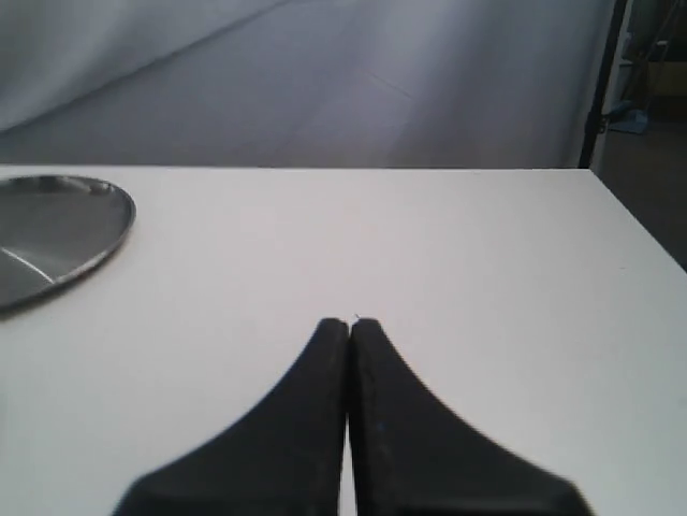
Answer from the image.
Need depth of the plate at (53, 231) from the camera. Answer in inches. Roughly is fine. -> 21
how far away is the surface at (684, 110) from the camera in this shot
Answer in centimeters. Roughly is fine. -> 302
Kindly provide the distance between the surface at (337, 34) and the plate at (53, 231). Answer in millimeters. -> 702
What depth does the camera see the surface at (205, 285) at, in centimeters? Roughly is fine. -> 46
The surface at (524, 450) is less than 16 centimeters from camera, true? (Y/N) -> N.
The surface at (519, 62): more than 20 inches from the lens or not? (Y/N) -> Y.
